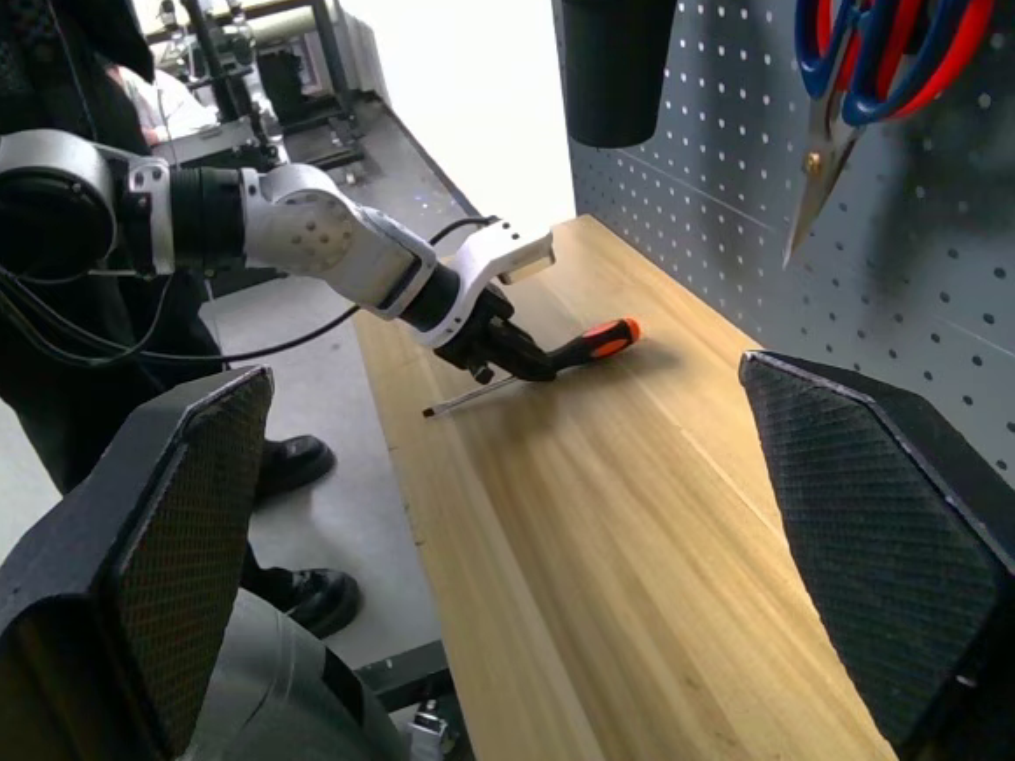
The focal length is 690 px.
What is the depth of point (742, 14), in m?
0.418
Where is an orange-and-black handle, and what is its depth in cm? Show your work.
Position in the image: (608, 340)
Edge pixels: (552, 362), (638, 327)
Apparent size = sqrt((638 - 552)^2 + (362 - 327)^2) = 93 px
Actual size ≈ 7.1 cm
Depth = focal length * actual size / apparent size = 690 * 7.1 / 93 = 52.7 cm
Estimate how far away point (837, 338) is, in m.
0.433
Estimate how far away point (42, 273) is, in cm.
36.3
